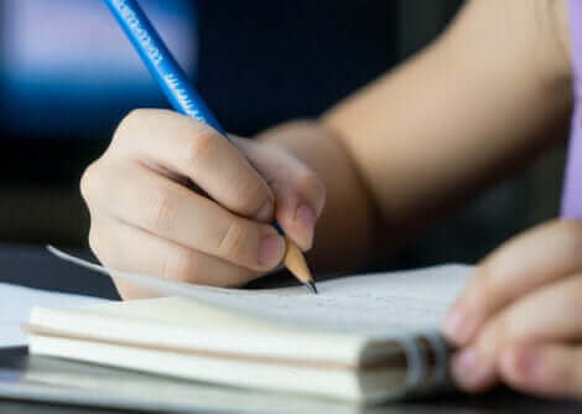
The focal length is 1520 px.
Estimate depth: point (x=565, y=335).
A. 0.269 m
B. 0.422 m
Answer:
B
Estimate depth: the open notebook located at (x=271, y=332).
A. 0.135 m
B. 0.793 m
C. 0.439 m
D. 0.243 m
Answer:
C
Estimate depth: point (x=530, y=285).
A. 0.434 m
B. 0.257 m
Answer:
A
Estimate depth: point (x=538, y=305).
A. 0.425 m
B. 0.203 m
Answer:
A
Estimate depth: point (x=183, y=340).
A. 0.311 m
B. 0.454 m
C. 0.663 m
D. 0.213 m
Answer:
B
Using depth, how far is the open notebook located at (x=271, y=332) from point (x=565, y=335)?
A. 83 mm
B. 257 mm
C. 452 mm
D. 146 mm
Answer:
A
